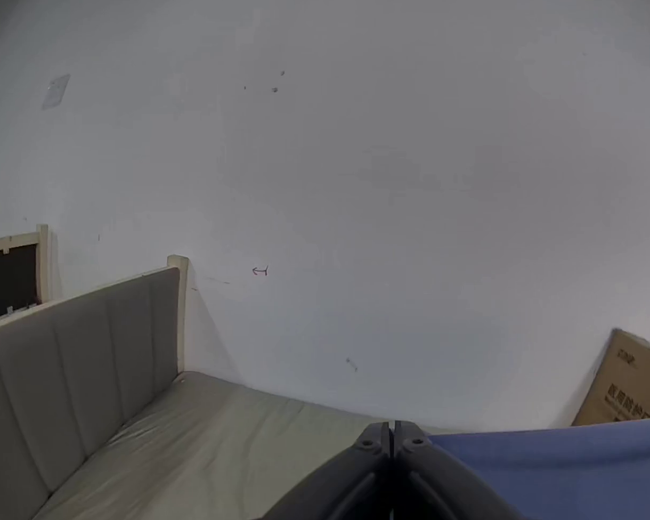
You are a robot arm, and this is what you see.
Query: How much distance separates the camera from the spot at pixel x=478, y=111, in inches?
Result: Approximately 29.7 in.
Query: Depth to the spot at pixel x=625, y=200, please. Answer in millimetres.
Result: Approximately 674 mm.
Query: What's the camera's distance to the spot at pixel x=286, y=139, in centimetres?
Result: Approximately 85.9 cm.
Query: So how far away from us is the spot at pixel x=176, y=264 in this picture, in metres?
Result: Approximately 0.919 m.
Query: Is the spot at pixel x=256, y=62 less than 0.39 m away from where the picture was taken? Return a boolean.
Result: False
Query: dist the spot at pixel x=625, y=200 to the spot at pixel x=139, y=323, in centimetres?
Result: Approximately 156.2 cm.
